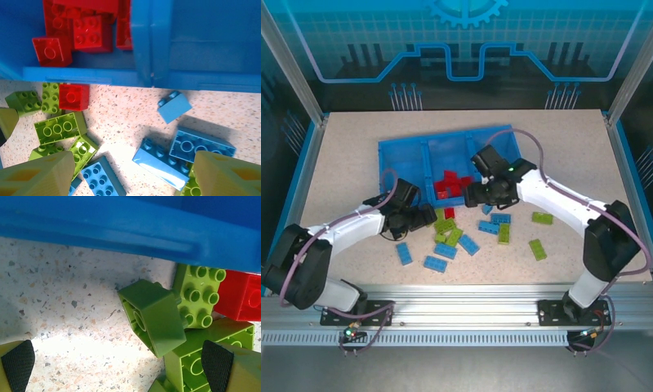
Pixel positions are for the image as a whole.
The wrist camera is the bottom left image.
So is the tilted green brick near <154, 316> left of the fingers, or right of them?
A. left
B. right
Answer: B.
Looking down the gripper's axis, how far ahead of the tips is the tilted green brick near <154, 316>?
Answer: 0.8 cm
